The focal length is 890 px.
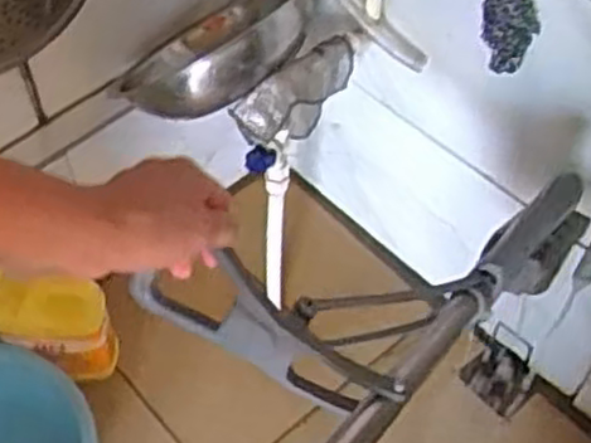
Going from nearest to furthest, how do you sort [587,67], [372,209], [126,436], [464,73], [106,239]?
[106,239], [587,67], [464,73], [126,436], [372,209]

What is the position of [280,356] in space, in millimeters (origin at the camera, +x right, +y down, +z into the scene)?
(-10, 84, 550)

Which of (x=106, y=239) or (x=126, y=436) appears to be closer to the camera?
(x=106, y=239)

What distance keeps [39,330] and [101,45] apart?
0.37m

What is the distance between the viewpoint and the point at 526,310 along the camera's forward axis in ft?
3.72

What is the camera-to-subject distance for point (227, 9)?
115.9 centimetres

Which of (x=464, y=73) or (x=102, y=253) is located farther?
(x=464, y=73)

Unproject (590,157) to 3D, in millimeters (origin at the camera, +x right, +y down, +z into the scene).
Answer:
(297, -64, 934)

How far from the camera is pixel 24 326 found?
1128mm

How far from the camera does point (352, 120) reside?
127.1cm

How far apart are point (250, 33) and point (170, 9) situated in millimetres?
186

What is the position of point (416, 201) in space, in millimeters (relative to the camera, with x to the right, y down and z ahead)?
(165, -27, 1249)

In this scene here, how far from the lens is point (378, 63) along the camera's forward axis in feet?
3.77

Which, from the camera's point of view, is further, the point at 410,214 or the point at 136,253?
the point at 410,214

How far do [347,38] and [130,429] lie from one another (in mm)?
604

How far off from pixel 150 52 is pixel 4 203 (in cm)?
75.6

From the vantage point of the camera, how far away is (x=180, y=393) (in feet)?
4.64

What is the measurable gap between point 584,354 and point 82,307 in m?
0.63

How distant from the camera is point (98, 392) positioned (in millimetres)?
1266

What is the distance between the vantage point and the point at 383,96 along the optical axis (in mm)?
1169

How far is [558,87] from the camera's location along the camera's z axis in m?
0.93

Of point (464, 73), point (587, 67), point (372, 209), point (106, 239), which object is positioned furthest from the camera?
point (372, 209)

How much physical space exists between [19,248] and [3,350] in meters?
0.81
